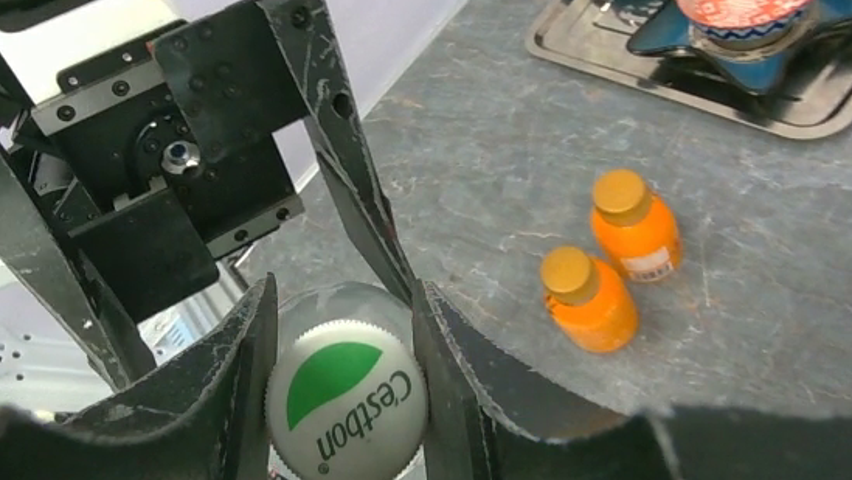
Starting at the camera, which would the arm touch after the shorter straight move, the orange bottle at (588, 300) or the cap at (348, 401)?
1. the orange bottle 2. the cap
2. the cap
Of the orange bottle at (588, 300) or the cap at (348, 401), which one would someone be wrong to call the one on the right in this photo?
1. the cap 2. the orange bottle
1. the cap
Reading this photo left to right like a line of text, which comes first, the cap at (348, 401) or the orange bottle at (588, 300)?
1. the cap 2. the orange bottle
1. the cap
